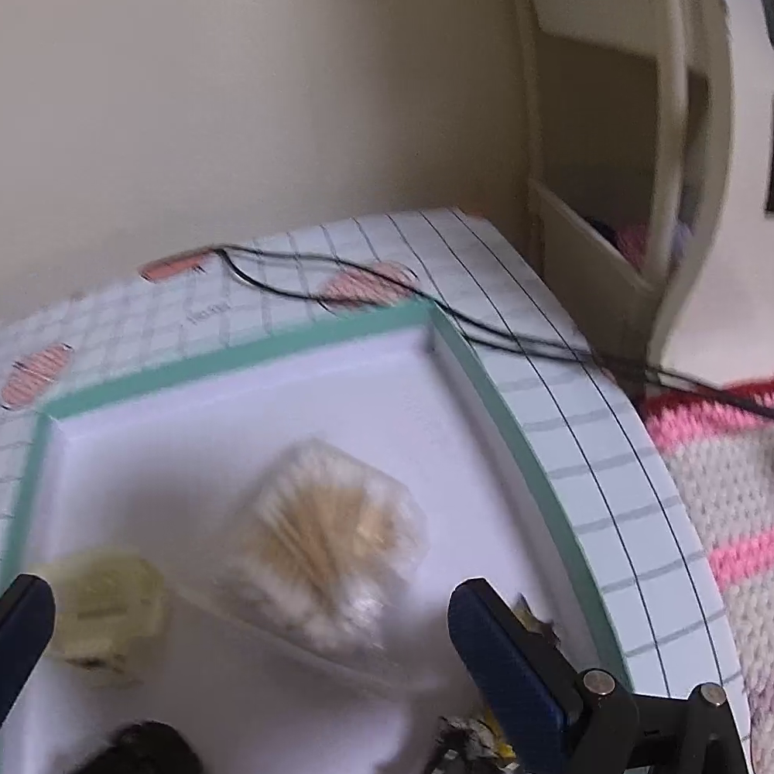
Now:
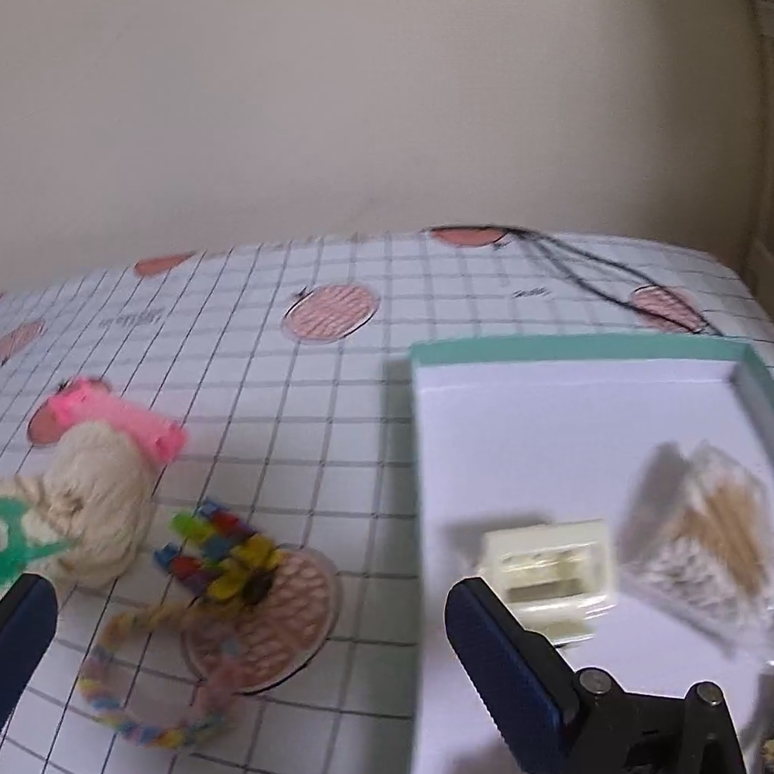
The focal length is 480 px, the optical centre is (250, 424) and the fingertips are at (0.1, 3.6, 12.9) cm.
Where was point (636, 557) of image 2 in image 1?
[197, 577]
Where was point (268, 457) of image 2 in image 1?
out of view
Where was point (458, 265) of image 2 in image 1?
[151, 302]
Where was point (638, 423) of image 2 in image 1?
[270, 429]
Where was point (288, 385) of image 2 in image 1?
out of view
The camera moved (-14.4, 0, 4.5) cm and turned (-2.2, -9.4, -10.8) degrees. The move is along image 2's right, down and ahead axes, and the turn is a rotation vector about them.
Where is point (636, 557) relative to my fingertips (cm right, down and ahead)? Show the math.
In image 1: (197, 577)
Lens distortion: too large to triangulate
Depth ≈ 14.1 cm
Right of the camera ≈ 15.6 cm
Down from the camera ≈ 5.4 cm
Offset = (right, down, depth) − fingertips = (15.6, 5.4, 14.1) − (0.1, 3.6, 12.9) = (15.5, 1.8, 1.2) cm
Is that point where the fingertips would close? no
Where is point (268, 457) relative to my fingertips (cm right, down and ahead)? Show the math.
In image 1: out of view, so can't triangulate
Depth ≈ 22.9 cm
Right of the camera = (x − centre x) × depth / focal length = (268 − 250) × 22.9 / 480 = 0.9 cm
Down from the camera = (y − centre y) × depth / focal length = (457 − 424) × 22.9 / 480 = 1.6 cm
Offset = (right, down, depth) − fingertips = (0.9, 1.6, 22.9) − (0.1, 3.6, 12.9) = (0.8, -2.0, 10.0) cm
Is that point where the fingertips would close? no
